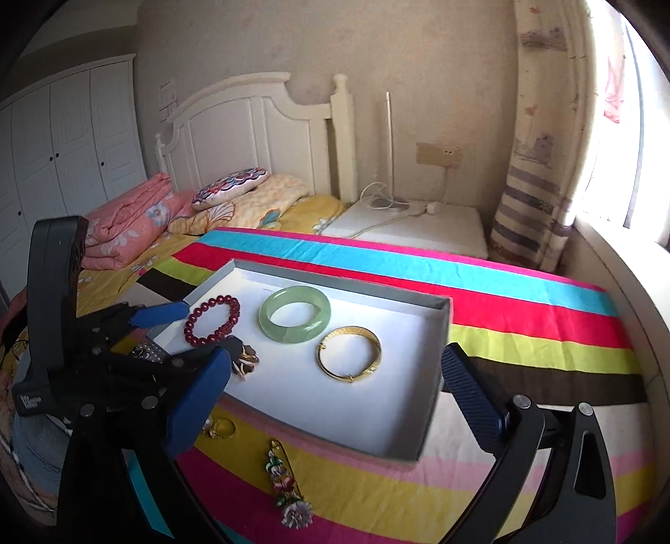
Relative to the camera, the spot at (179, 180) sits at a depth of one thousand five hundred twenty-five millimetres.
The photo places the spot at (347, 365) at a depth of two hundred twenty-six millimetres.
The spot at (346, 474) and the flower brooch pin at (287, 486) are forty-three millimetres apart.
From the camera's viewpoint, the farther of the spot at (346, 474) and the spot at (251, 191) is the spot at (251, 191).
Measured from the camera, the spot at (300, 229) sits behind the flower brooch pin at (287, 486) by seven hundred fifty-two millimetres.
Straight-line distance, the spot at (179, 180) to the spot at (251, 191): nine hundred ninety-seven millimetres.
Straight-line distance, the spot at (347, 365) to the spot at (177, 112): one thousand eight hundred thirty-nine millimetres.
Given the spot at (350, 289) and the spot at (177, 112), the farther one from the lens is the spot at (177, 112).
